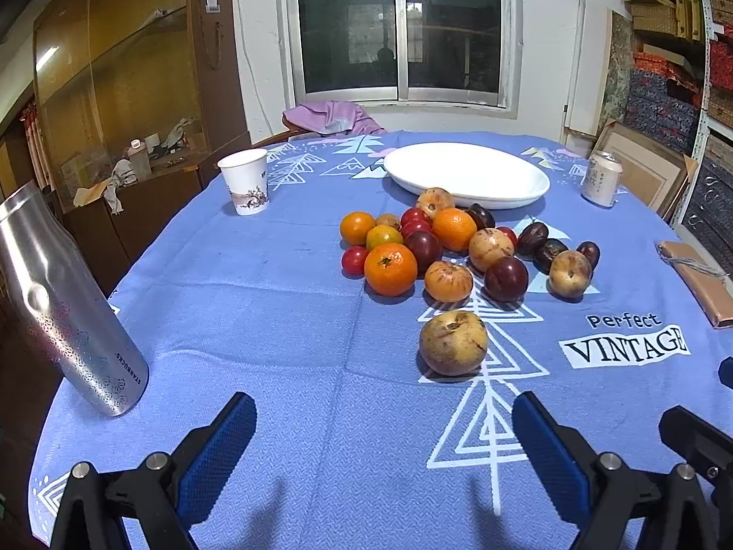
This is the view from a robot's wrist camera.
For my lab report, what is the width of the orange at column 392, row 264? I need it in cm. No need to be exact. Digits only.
4
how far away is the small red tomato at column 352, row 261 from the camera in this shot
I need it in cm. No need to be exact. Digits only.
29
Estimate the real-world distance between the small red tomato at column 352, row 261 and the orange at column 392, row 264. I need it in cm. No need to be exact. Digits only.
5
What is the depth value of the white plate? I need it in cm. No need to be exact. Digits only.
46
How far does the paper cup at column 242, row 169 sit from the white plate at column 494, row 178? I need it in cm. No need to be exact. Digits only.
39
